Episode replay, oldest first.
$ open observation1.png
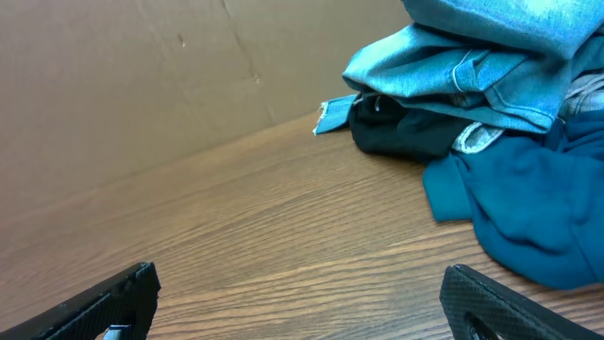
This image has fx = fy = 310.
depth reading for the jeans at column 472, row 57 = 288 millimeters.
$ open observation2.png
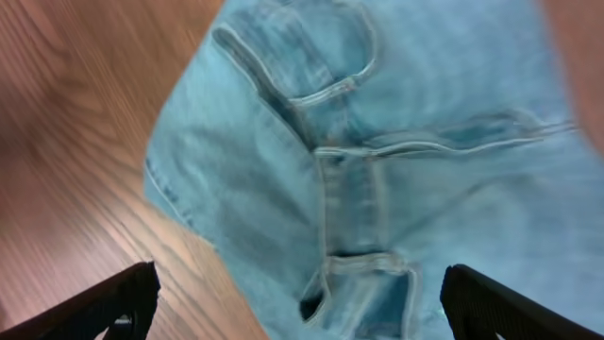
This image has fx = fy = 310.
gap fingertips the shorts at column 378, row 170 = 196 millimeters.
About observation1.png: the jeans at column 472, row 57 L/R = Right.
